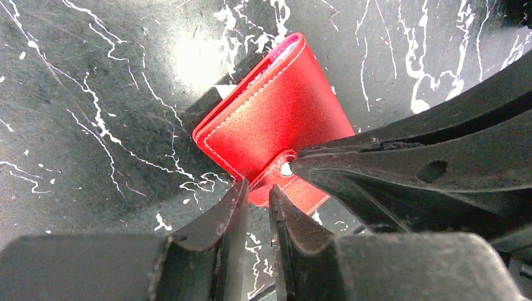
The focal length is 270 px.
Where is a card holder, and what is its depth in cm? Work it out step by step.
Location: (280, 115)
Endpoints: (241, 178), (332, 93)
Apparent span = √((332 - 241)² + (178 - 93)²) = 125 px
Actual span ≈ 6.8 cm
Distance = focal length · actual span / apparent span = 270 · 6.8 / 125 = 14.7 cm
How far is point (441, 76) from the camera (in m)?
0.219
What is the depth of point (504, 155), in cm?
6.5
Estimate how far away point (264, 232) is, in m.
0.208
